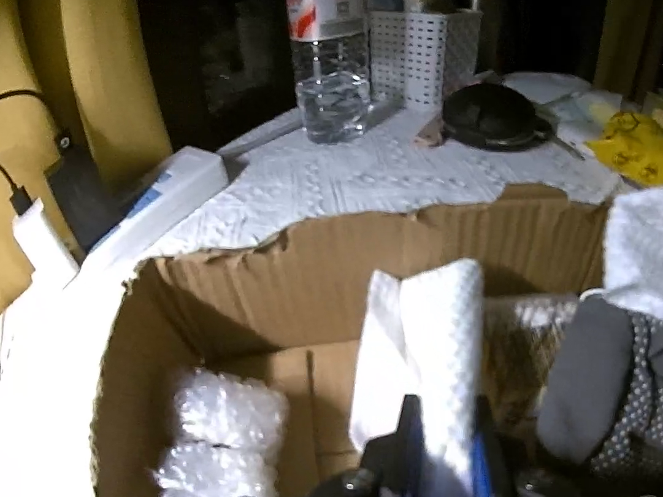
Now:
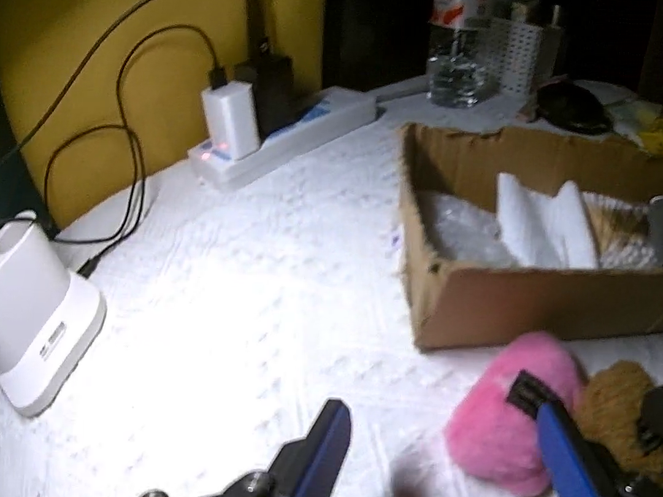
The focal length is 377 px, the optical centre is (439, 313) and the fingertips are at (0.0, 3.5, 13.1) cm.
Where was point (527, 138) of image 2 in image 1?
[335, 233]
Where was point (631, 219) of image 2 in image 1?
[549, 340]
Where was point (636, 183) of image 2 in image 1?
[572, 253]
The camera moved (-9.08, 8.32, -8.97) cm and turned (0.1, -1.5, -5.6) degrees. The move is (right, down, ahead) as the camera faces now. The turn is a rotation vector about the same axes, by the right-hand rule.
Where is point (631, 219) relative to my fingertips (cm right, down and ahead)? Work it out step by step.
Match in image 1: (549, 340)
Lens distortion: too large to triangulate
Depth by eye: about 23.2 cm
Right of the camera: about 13.3 cm
Down from the camera: about -6.5 cm
From the fingertips = (right, down, depth) - fingertips = (13.3, -6.5, 23.2) - (0.0, 3.5, 13.1) = (13.3, -10.0, 10.1) cm
Between the fingers? no
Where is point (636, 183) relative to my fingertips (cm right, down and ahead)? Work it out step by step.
Match in image 1: (572, 253)
Lens distortion: too large to triangulate
Depth by eye: about 26.1 cm
Right of the camera: about 15.8 cm
Down from the camera: about -10.5 cm
From the fingertips = (right, down, depth) - fingertips = (15.8, -10.5, 26.1) - (0.0, 3.5, 13.1) = (15.8, -14.0, 13.0) cm
Between the fingers? no
